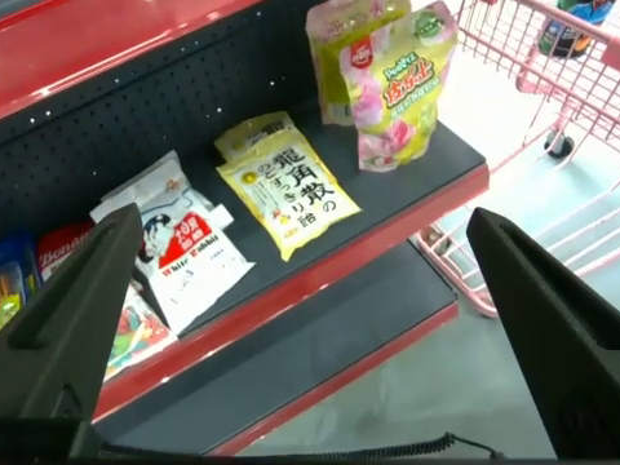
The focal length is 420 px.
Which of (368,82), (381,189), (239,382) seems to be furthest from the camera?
(239,382)

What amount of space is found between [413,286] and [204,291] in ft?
1.853

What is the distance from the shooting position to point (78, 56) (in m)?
0.218

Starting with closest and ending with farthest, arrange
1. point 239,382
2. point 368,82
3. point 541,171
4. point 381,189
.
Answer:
1. point 368,82
2. point 381,189
3. point 239,382
4. point 541,171

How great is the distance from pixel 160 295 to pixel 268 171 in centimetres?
23.6

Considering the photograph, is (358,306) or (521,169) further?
(521,169)

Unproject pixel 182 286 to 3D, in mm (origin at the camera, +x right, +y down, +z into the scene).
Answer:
(-168, 72, 549)

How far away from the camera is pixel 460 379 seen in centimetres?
98.2

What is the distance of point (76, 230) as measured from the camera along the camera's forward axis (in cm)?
62.9

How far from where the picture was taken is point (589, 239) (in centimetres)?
107.8

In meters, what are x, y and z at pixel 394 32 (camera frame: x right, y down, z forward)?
(0.105, -0.249, 0.548)

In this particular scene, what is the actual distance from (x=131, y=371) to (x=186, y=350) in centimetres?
7.2

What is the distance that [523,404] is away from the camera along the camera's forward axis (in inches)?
37.41

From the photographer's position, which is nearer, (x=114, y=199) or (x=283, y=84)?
(x=114, y=199)

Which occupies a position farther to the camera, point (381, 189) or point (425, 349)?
point (425, 349)

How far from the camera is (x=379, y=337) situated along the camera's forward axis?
3.016ft

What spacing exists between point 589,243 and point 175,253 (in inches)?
38.92

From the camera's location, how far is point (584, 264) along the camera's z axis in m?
1.052

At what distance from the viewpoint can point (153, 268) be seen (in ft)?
1.810

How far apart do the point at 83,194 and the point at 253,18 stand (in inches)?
14.56

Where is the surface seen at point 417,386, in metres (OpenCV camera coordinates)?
(0.241, 0.350, 0.977)

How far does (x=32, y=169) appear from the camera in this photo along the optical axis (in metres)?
0.578

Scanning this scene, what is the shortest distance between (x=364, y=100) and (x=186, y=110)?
278 mm
